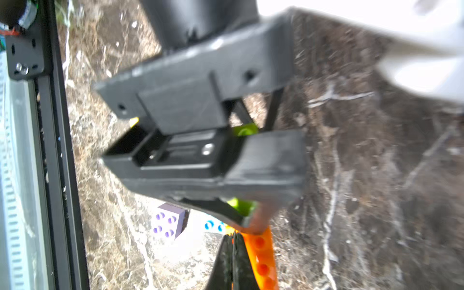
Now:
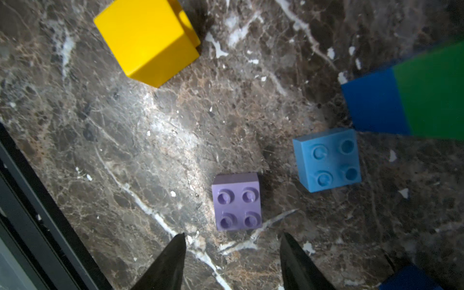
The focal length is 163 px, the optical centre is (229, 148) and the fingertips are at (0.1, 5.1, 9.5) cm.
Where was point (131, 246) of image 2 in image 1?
[106, 226]
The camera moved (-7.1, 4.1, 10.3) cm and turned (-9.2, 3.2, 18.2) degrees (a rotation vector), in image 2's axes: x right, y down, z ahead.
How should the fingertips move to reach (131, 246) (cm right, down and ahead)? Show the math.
In image 1: (106, 226)
Lens distortion: small
With the camera's turn undone = (106, 226) rotated by (9.2, -3.2, -18.2) degrees = (128, 232)
Shift in y = 232 - 246 = -14 px
Pixels from centre = 232 - 148 = 84 px
Depth = (focal length * move down - pixels from centre * move ahead) / shift = (163 * 4.1 - 84 * 10.3) / (-14) = (668.3 - 865.2) / (-14) = -196.9 / (-14) = 14.1 cm
Right of the camera: about -8.5 cm
Down from the camera: about 7.9 cm
From the fingertips = (right, down, depth) - fingertips = (-8.5, 7.9, 14.1) - (0.1, 5.1, 9.5) = (-8.6, 2.8, 4.6) cm
Would the fingertips close on that exact spot? no
